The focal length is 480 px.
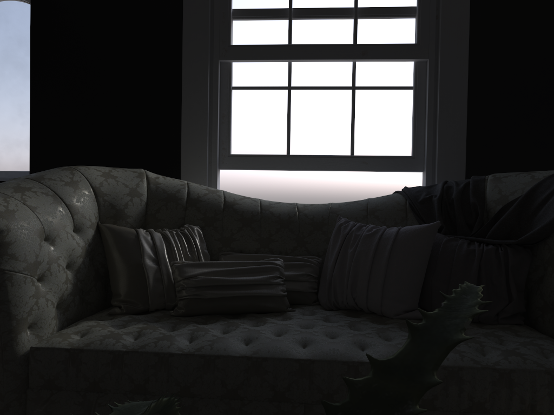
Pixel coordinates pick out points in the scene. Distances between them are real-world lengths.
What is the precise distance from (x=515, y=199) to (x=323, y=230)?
95cm

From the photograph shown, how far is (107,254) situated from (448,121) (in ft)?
7.18

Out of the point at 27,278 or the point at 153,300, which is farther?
the point at 153,300

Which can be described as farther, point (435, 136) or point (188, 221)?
point (435, 136)

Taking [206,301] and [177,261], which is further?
[177,261]

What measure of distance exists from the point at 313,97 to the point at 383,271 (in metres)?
1.52

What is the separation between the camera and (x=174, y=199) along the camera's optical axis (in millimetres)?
2601

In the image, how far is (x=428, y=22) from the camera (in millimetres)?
3071

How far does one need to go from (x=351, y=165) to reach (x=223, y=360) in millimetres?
1864

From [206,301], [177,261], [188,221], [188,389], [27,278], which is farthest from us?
[188,221]

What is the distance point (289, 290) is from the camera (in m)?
2.33

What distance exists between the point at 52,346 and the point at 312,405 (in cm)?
95

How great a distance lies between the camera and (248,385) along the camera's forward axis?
1638 mm

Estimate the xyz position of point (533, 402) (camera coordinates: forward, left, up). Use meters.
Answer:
(1.56, -0.83, -0.61)

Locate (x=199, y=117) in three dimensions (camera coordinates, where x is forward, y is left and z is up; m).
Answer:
(3.17, 0.51, 0.66)

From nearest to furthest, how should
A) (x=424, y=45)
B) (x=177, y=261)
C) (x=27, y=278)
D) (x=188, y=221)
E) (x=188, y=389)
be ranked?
(x=188, y=389), (x=27, y=278), (x=177, y=261), (x=188, y=221), (x=424, y=45)

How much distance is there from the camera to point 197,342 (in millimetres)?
1748

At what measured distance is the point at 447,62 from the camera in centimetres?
304

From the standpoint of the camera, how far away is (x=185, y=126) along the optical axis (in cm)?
317

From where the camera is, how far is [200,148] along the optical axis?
3170mm

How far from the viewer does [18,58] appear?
3.75 m

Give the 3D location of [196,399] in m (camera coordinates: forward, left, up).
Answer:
(1.67, 0.28, -0.64)

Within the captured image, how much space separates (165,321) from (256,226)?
31.8 inches
